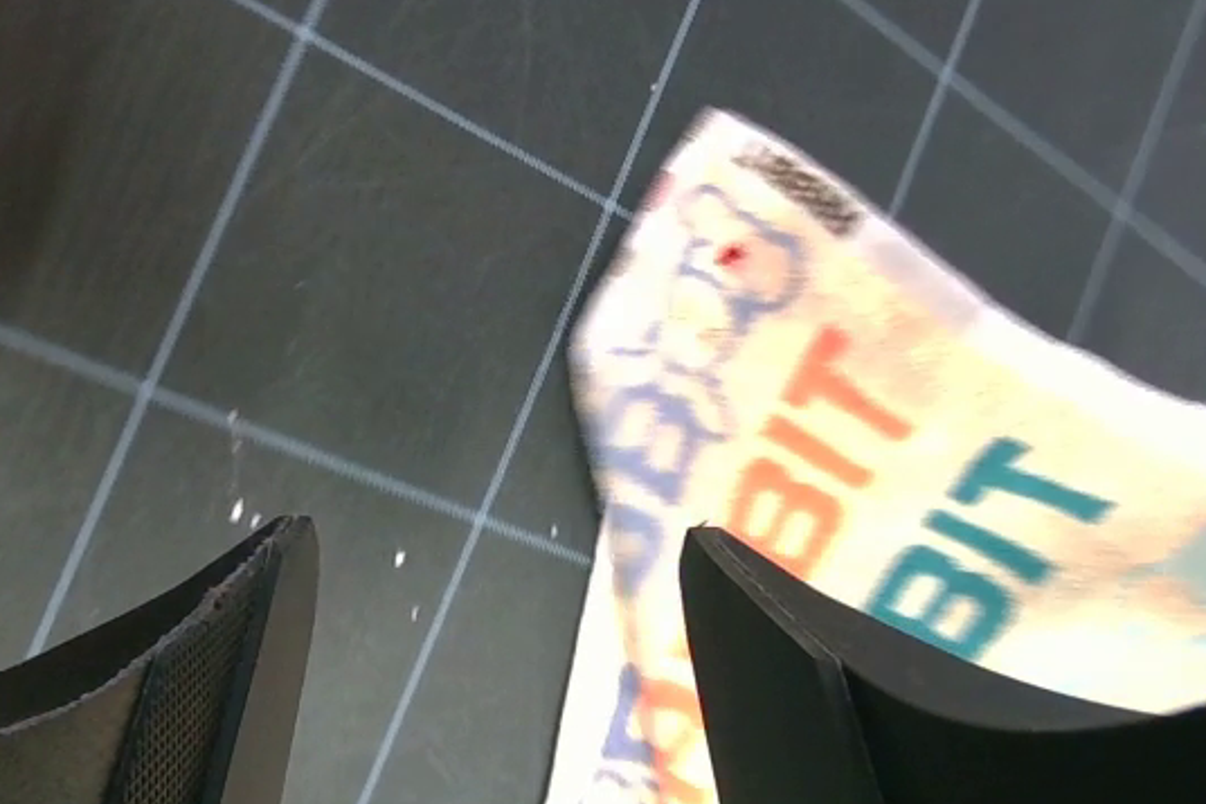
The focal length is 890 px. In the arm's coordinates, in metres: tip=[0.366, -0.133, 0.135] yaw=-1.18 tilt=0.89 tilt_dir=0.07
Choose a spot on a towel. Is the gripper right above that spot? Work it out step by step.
Towel: pixel (793, 381)
Going straight down, the gripper lands at: (352, 485)
Error right in the picture ≈ 0.136 m
Error up in the picture ≈ 0.031 m
Picture right, in the arm's axes = (cos(yaw), sin(yaw)) = (cos(-1.18), sin(-1.18)) = (0.381, -0.925)
Picture up, in the arm's axes = (-sin(yaw), cos(yaw)) = (0.925, 0.381)
Move = error right × picture right + error up × picture up = 0.136 × (0.381, -0.925) + 0.031 × (0.925, 0.381) = (0.080, -0.114) m
Goal = tip + move = (0.366, -0.133) + (0.080, -0.114) = (0.446, -0.247) m
Length of the move = √(0.080² + (-0.114)²) = 0.139 m
Lined up (within 0.02 m)? 0.139 ≥ 0.02, so no
